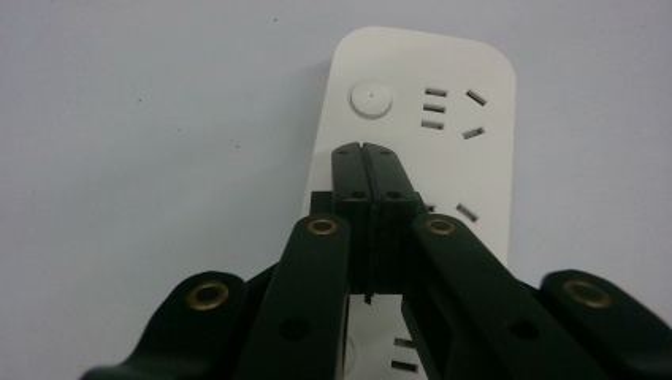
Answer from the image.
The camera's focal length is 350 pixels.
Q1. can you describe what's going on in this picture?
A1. a black gripper with its jaws closed is held over a white power strip. the strip is lying on a plain, pale surface with a few tiny dark specks on it.

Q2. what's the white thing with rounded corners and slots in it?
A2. a power strip

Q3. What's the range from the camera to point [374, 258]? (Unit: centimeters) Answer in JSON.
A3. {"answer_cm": 8.2}

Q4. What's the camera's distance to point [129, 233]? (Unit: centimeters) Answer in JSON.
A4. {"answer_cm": 14.0}

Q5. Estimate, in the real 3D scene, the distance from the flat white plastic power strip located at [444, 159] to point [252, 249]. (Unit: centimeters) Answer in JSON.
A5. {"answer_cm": 8.1}

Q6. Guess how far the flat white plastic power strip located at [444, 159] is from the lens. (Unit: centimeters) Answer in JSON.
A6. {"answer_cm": 11.5}

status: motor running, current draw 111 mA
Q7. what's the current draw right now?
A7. 111 mA

